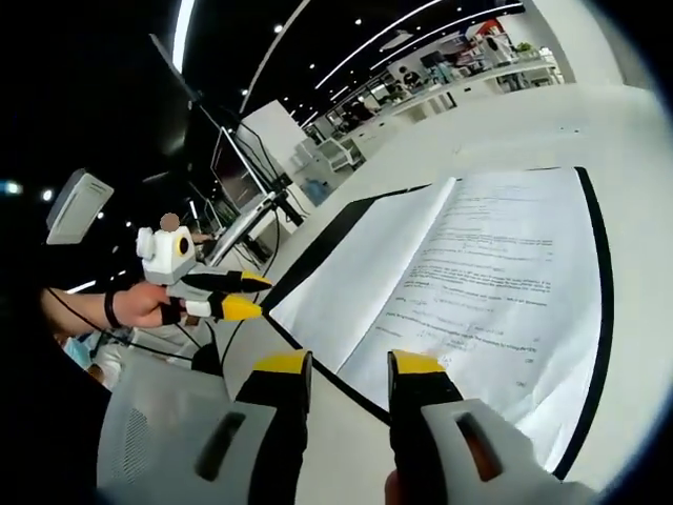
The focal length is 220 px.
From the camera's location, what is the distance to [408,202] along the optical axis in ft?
1.095

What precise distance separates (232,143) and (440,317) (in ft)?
1.950

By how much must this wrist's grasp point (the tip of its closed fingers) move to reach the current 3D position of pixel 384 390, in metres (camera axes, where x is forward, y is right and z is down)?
(0.011, 0.024, 0.034)

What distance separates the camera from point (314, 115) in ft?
14.919

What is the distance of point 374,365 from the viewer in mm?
158

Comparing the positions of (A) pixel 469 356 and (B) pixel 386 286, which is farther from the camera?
(B) pixel 386 286

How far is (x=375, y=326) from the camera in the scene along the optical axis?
0.620 ft

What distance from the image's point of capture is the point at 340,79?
4165 millimetres

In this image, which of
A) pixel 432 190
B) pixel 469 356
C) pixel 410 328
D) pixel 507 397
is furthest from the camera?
pixel 432 190

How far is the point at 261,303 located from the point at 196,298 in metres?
0.198

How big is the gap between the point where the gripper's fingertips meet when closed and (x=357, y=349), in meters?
0.061

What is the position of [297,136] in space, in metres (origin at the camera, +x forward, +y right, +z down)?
(4.140, -1.017, -2.571)

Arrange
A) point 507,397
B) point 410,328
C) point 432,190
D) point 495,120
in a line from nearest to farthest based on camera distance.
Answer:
point 507,397 < point 410,328 < point 432,190 < point 495,120

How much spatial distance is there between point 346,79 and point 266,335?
19.475 ft

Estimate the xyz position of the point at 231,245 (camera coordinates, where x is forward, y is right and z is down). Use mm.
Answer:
(505, -283, -30)

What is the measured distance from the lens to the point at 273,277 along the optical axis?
47.6cm

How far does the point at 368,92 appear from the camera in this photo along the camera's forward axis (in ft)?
13.722

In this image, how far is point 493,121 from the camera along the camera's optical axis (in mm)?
383

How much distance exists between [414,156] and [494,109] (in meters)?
0.335

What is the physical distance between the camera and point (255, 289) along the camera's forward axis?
304mm

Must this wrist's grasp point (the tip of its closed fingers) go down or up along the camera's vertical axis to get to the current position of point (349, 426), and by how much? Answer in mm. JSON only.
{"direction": "down", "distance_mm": 68}

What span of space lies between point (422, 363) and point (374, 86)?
229.17 inches

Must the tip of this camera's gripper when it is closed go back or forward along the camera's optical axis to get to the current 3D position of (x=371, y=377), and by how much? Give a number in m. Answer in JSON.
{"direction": "forward", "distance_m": 0.027}

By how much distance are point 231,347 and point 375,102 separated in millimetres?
5466

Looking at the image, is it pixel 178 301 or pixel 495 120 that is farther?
pixel 495 120

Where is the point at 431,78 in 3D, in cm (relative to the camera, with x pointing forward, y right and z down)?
(350.7, 195.2, -403.8)
